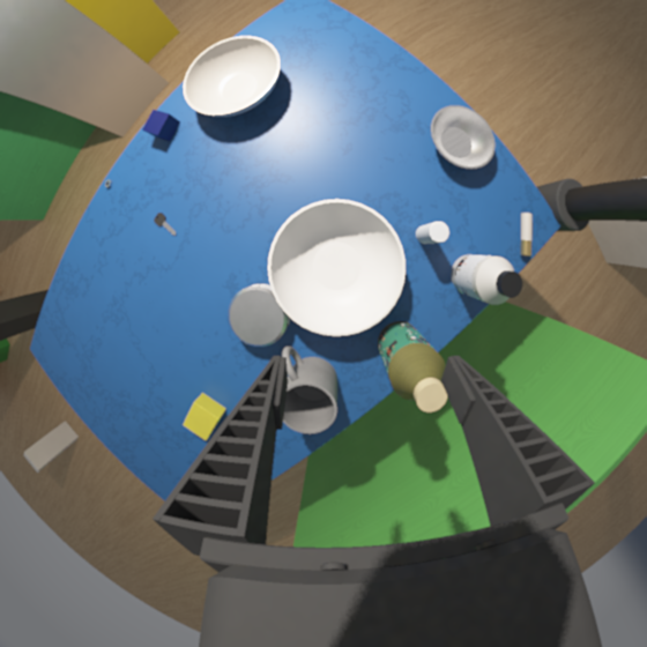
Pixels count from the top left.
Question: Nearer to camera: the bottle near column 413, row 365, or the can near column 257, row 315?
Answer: The bottle.

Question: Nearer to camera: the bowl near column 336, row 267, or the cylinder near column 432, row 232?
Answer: The cylinder.

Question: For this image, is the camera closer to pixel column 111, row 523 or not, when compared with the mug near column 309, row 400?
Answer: Nope.

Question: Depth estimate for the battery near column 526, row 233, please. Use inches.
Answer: 14.2 inches.

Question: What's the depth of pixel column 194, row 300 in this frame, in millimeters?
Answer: 432 millimeters.

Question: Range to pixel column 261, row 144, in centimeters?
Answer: 37.1 centimeters.

